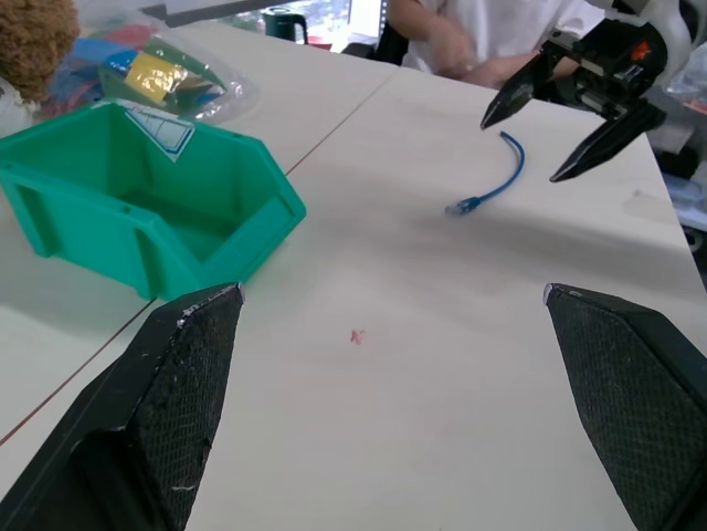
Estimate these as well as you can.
- real distance the point at (x=152, y=266) to the point at (x=2, y=305): 102mm
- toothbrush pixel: no toothbrush visible
- pixel of the person: (x=475, y=33)
